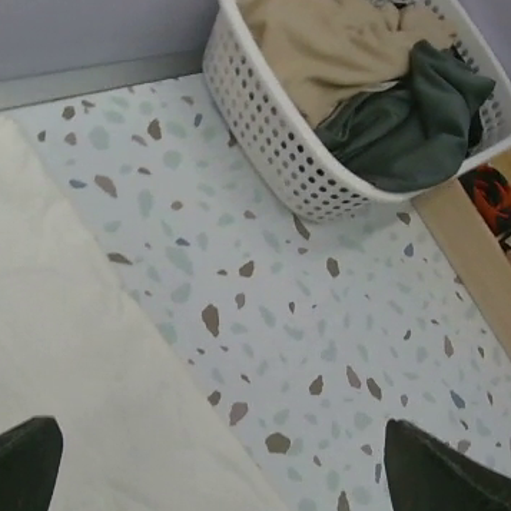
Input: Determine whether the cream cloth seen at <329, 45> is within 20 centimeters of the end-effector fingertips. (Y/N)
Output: N
